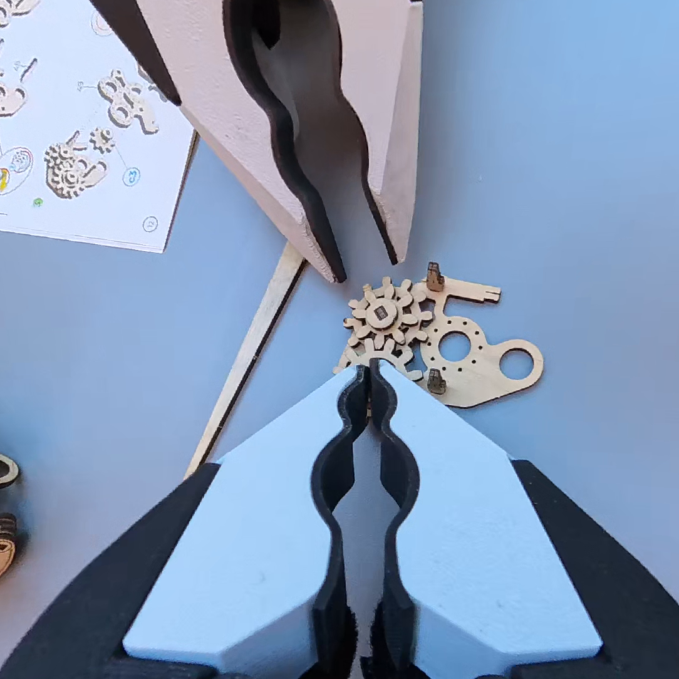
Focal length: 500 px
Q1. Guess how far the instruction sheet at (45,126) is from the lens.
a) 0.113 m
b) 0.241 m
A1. b

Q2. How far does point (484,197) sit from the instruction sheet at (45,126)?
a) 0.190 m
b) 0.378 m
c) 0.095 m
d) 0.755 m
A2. a

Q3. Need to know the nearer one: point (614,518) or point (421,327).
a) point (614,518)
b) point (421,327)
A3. a

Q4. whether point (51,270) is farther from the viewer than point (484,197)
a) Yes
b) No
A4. a

